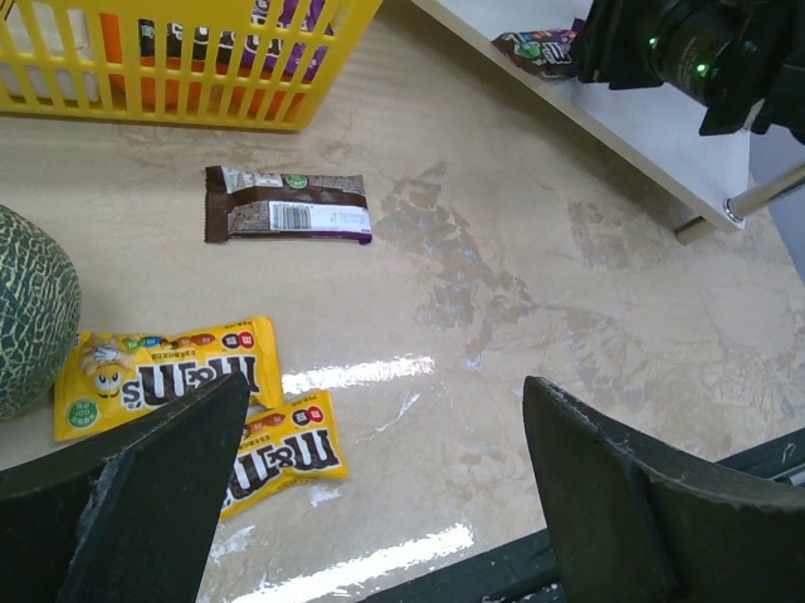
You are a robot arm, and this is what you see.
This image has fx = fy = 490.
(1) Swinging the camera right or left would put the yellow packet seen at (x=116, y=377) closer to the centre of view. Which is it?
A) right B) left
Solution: B) left
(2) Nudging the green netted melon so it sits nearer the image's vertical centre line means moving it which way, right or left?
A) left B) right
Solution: B) right
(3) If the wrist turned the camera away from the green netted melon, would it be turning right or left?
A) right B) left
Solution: A) right
